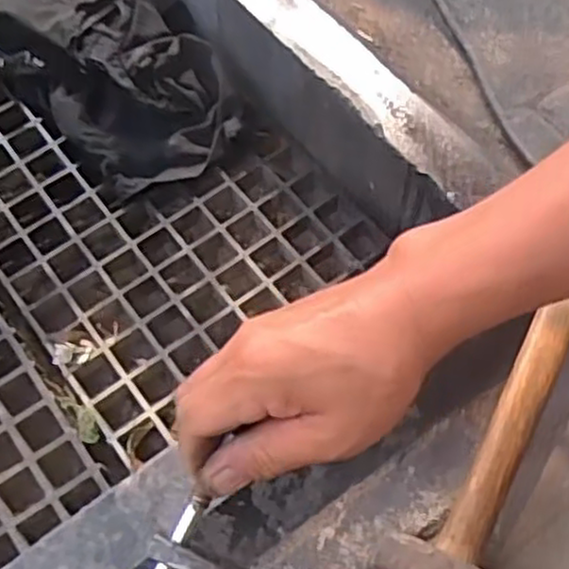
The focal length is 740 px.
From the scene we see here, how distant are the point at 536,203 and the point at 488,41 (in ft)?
1.58

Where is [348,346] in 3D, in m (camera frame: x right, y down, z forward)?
(0.030, 0.029, 0.346)

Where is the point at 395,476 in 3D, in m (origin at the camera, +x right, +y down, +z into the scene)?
(0.085, 0.146, 0.554)

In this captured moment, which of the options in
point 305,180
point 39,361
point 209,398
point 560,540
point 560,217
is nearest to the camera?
point 560,217

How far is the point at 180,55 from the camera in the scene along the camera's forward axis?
0.77 meters

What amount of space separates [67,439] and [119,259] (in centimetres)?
19.4

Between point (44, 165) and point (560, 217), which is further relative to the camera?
point (44, 165)

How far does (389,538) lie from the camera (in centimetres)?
49.5

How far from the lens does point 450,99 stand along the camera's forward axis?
73.3 centimetres

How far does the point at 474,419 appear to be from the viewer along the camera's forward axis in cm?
58.2

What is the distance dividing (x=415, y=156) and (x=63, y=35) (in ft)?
1.28

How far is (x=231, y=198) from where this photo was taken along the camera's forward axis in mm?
791

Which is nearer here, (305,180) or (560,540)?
(560,540)

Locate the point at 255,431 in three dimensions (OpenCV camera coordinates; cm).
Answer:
(-1.4, 7.3, 36.3)

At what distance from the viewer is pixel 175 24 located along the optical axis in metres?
0.90

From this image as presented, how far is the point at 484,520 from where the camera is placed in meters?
0.50

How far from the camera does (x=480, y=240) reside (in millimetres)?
346

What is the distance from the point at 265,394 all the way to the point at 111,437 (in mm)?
336

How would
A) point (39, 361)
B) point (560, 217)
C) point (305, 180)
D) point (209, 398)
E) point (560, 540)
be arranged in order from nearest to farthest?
point (560, 217), point (209, 398), point (560, 540), point (39, 361), point (305, 180)

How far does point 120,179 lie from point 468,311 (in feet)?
1.65

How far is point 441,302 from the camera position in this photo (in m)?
0.34

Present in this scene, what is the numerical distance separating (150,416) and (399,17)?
1.555 feet

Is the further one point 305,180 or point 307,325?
point 305,180
